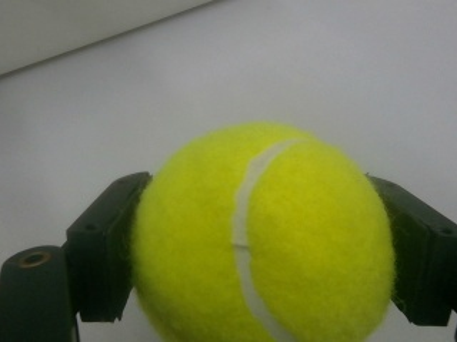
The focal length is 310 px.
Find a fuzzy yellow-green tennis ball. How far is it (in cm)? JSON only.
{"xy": [263, 248], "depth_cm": 6.1}
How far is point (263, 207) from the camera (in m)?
0.063
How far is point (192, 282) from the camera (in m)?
0.062
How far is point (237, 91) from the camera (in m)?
0.202
